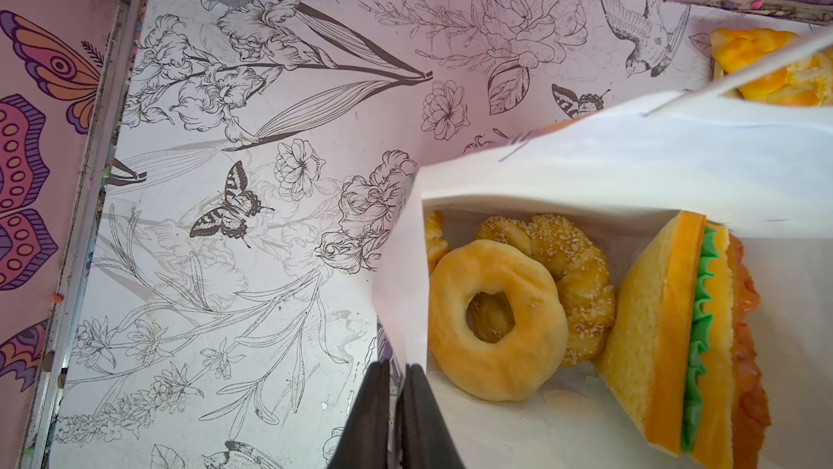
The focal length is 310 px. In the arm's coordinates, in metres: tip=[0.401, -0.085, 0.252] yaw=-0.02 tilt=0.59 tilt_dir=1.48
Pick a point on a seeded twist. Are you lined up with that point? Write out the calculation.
Seeded twist: pixel (576, 264)
Where the gripper would land: (390, 284)
Error right in the image ~ 0.109 m
Error up in the image ~ 0.028 m
Image right, in the arm's axes = (cos(yaw), sin(yaw)) = (cos(-0.02), sin(-0.02)) = (1.000, -0.020)
Image up, in the arm's axes = (-sin(yaw), cos(yaw)) = (0.020, 1.000)
Move = error right * image right + error up * image up = 0.109 * (1.000, -0.020) + 0.028 * (0.020, 1.000) = (0.110, 0.026) m
Target = tip + move = (0.401, -0.085) + (0.110, 0.026) = (0.511, -0.059) m
Length of the move = sqrt(0.110**2 + 0.026**2) = 0.113 m
Lined up (within 0.02 m)? 0.113 >= 0.02, so no
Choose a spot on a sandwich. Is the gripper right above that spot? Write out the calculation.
Sandwich: pixel (696, 339)
Where the gripper would land: (390, 284)
Error right in the image ~ 0.147 m
Error up in the image ~ -0.004 m
Image right, in the arm's axes = (cos(yaw), sin(yaw)) = (cos(-0.02), sin(-0.02)) = (1.000, -0.020)
Image up, in the arm's axes = (-sin(yaw), cos(yaw)) = (0.020, 1.000)
Move = error right * image right + error up * image up = 0.147 * (1.000, -0.020) + (-0.004) * (0.020, 1.000) = (0.147, -0.007) m
Target = tip + move = (0.401, -0.085) + (0.147, -0.007) = (0.548, -0.092) m
Length of the move = sqrt(0.147**2 + (-0.007)**2) = 0.147 m
Lined up (within 0.02 m)? 0.147 >= 0.02, so no
